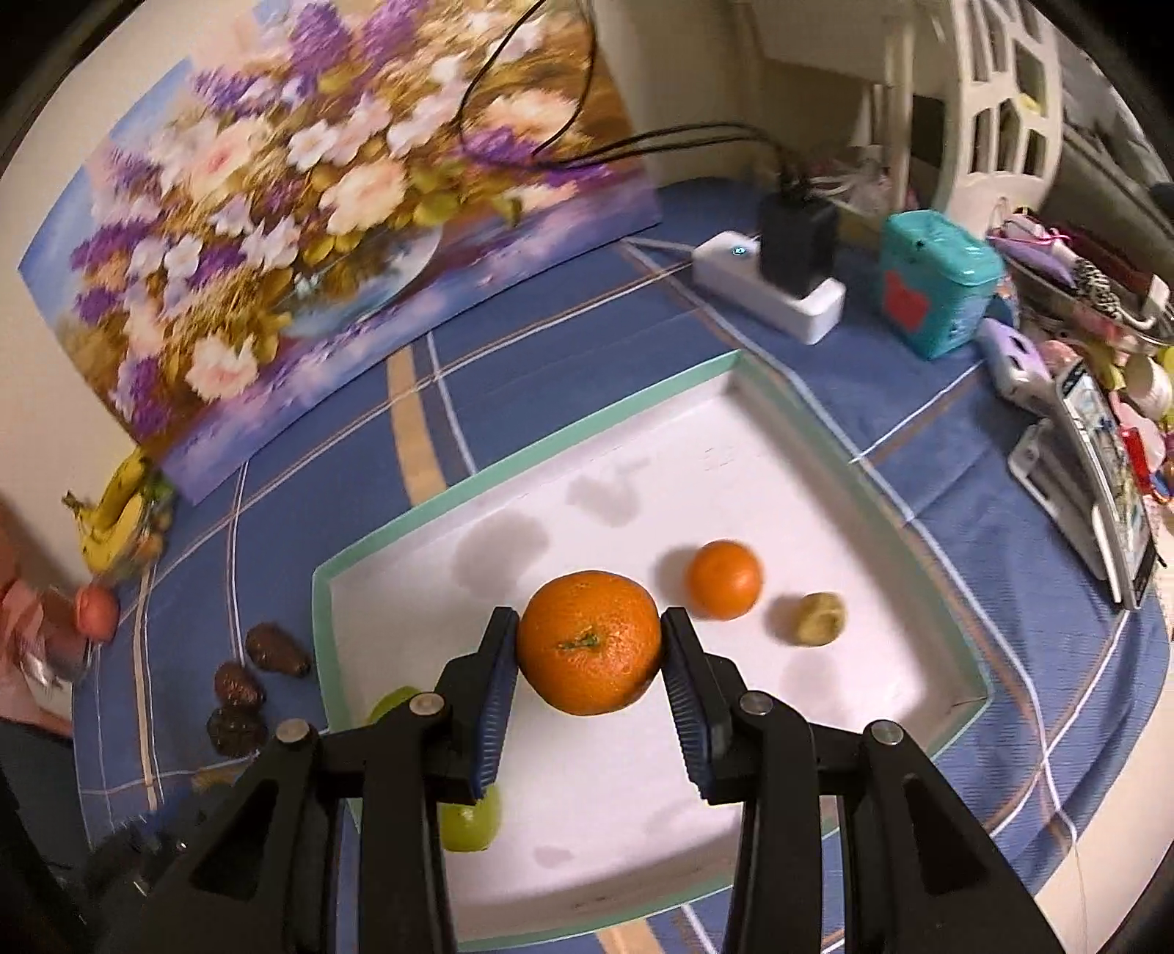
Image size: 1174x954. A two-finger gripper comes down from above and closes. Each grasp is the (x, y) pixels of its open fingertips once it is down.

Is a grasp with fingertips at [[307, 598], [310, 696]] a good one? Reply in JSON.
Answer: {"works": false, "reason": "slips"}

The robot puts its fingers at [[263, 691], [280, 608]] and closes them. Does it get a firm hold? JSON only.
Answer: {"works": true}

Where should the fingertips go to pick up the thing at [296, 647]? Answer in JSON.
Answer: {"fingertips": [[263, 688], [293, 617]]}

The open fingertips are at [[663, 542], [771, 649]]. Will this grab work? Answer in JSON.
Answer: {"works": true}

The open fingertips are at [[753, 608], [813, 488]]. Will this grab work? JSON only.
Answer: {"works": false, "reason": "finger_hits_object"}

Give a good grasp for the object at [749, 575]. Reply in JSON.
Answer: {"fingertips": [[664, 579], [781, 597]]}

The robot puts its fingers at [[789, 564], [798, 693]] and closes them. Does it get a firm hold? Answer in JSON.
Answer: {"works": true}

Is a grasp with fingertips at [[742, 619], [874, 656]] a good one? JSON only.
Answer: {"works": false, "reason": "blocked"}

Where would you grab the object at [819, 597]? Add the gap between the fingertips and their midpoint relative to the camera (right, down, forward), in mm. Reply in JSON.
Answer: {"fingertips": [[770, 627], [856, 622]], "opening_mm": 44, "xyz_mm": [107, 56, 185]}

